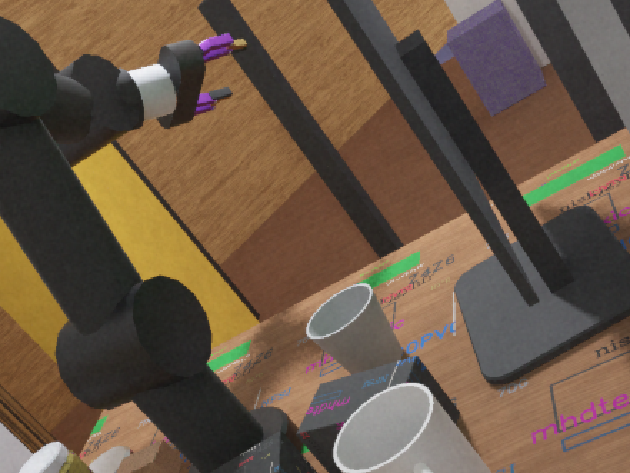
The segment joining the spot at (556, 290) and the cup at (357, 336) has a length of 20.1 cm.
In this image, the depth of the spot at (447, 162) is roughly 53.5 cm.
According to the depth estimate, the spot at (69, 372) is 82.5 cm from the camera.
